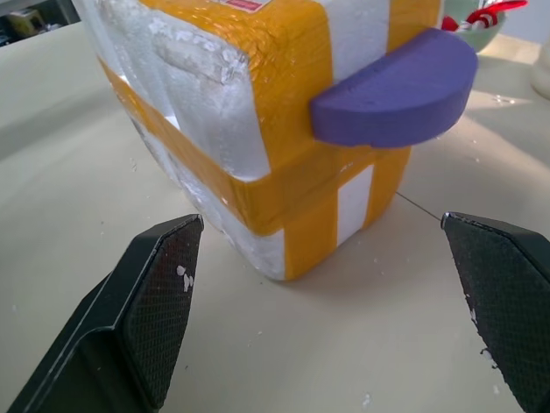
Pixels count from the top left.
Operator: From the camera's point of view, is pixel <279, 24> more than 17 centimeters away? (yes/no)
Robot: No
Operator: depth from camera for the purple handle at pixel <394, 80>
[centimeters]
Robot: Roughly 16.6 centimeters
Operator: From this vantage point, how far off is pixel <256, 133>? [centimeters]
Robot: Roughly 15.4 centimeters
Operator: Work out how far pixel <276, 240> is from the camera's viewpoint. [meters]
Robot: Roughly 0.228 meters
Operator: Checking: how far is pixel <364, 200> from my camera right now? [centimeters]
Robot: Roughly 27.9 centimeters
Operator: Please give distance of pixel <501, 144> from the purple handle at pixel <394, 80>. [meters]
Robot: Roughly 0.294 meters
